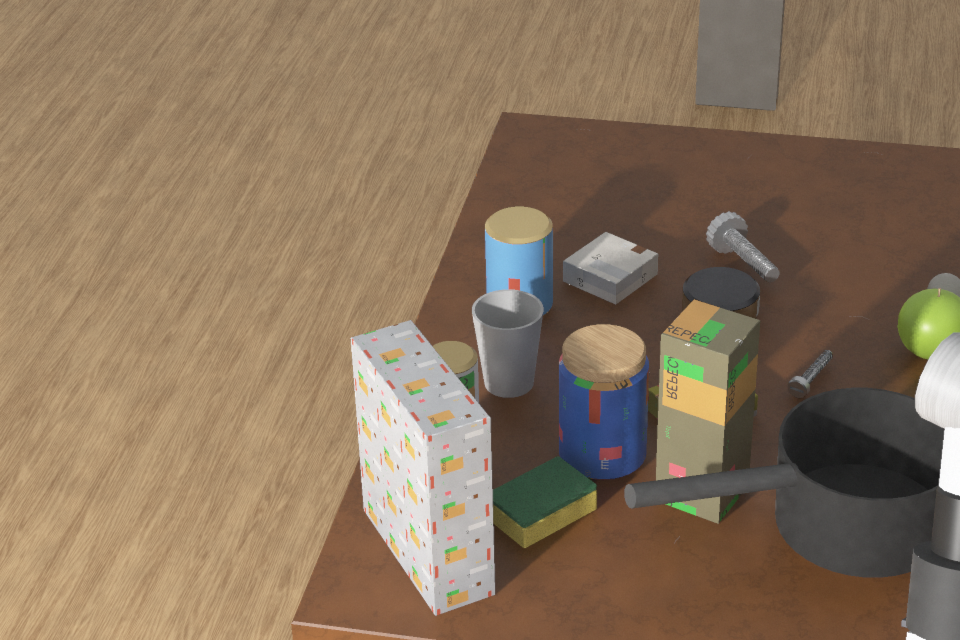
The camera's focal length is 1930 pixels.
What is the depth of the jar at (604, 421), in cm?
190.5
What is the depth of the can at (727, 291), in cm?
210.5
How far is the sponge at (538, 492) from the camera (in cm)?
196.0
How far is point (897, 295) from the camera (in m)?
2.174
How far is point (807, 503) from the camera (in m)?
1.780
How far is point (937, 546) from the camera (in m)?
1.407
